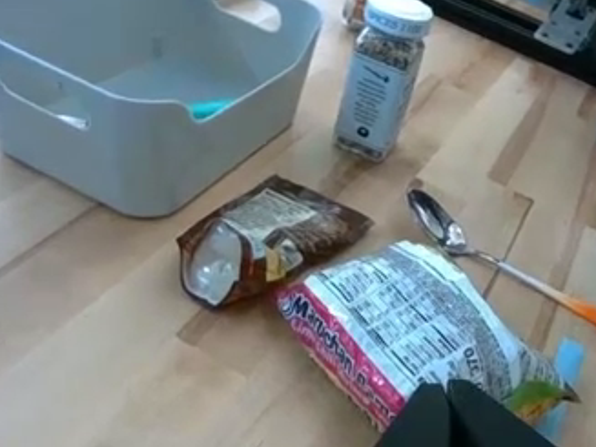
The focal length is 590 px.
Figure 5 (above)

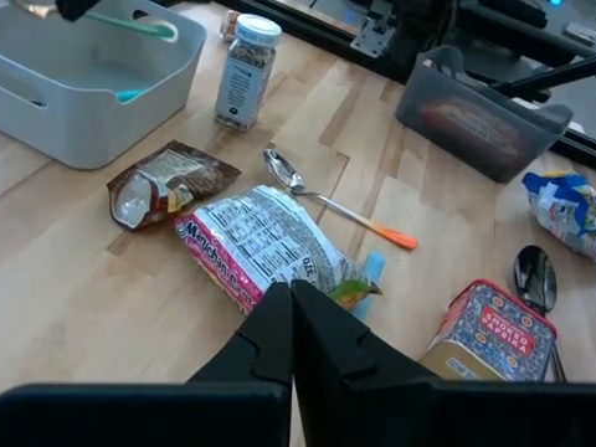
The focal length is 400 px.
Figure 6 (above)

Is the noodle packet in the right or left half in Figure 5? Right
